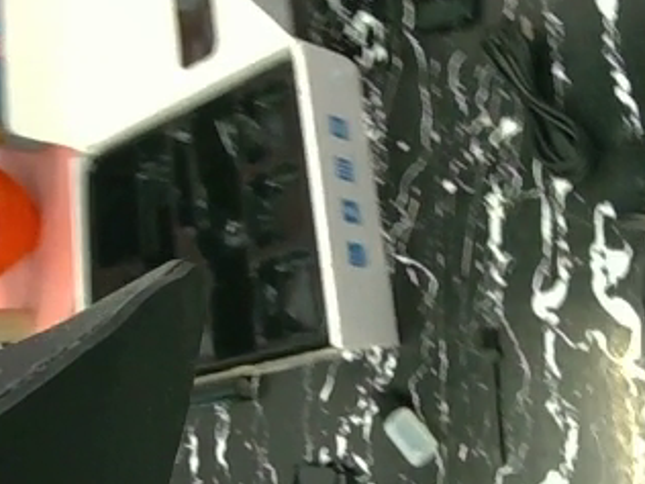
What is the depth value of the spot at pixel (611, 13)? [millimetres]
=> 444
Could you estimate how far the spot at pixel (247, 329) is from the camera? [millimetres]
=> 573
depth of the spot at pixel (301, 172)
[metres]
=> 0.538
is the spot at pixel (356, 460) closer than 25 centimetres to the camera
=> no
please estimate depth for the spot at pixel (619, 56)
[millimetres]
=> 440
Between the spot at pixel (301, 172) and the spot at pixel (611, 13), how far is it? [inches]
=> 8.8
